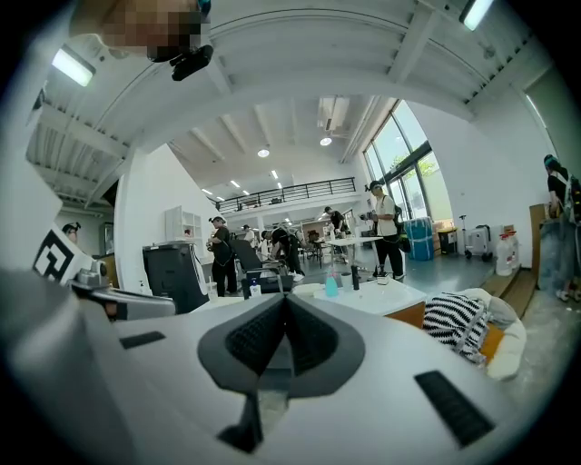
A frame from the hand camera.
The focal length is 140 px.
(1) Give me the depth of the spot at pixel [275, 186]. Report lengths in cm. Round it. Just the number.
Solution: 695
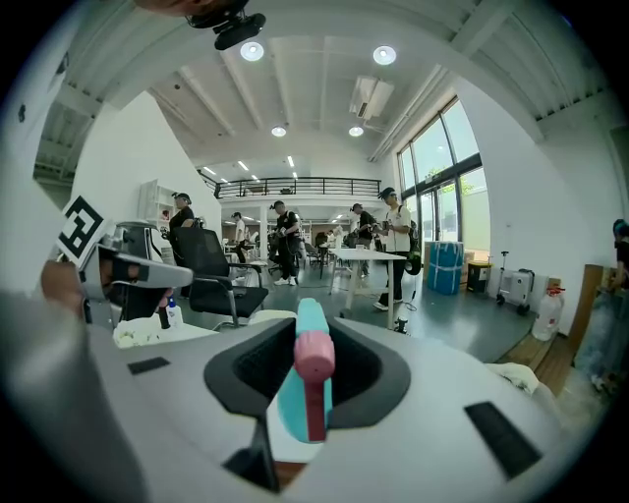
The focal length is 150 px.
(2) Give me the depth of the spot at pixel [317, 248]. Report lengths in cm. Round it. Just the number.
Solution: 409
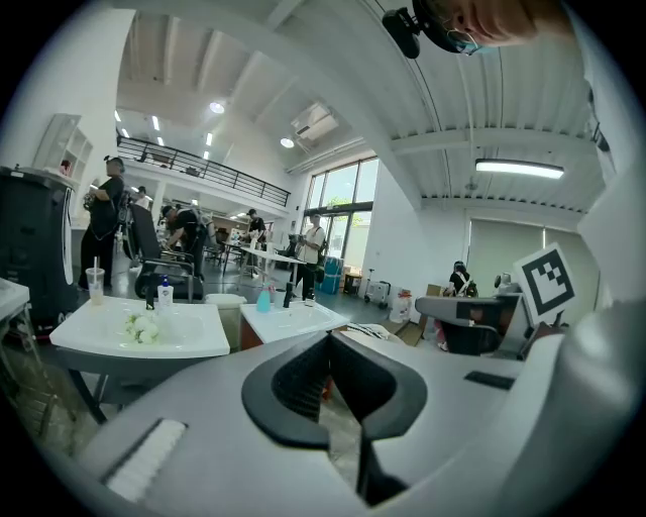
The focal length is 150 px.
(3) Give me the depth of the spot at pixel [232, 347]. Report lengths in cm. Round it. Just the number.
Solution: 100
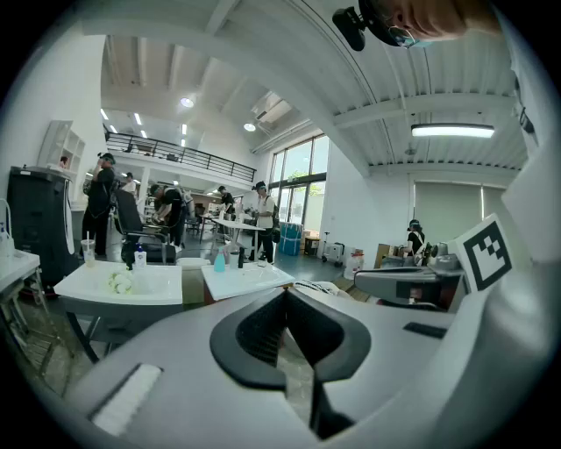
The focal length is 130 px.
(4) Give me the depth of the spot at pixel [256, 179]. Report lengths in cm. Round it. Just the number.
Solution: 696
